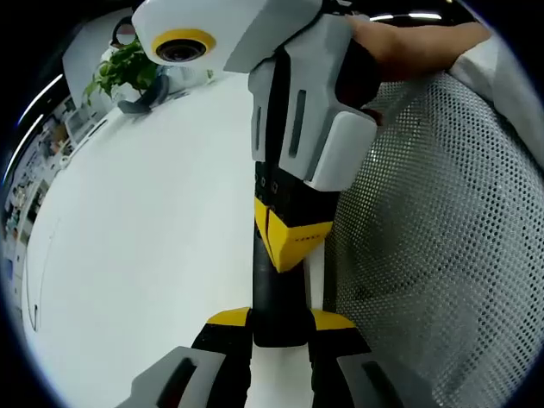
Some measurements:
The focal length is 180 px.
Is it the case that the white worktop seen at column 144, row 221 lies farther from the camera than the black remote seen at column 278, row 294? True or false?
true

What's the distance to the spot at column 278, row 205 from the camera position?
83mm

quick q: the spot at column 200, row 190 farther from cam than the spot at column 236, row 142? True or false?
false

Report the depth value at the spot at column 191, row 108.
342mm

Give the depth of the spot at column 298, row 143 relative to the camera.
65mm

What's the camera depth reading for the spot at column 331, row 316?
86mm

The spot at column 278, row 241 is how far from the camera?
89mm

